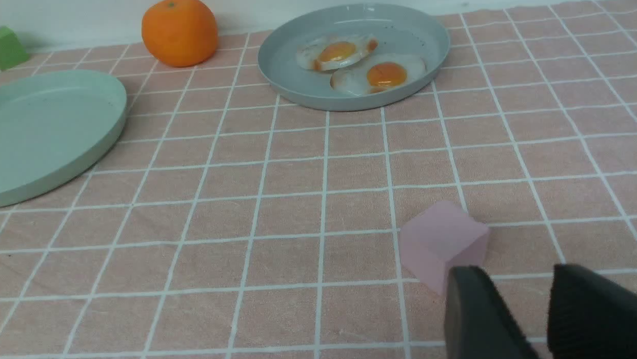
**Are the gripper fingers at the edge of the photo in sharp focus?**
No, the dark gripper fingers look blurry.

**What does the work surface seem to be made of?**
It seems to be made of brownish-pink tiles with pale grout lines.

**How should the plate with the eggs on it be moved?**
Keep it level and move slowly.

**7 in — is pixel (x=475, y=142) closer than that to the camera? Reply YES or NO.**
NO.

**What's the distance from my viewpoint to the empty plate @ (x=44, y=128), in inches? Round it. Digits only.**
18

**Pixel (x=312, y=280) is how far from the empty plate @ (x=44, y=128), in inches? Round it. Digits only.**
13

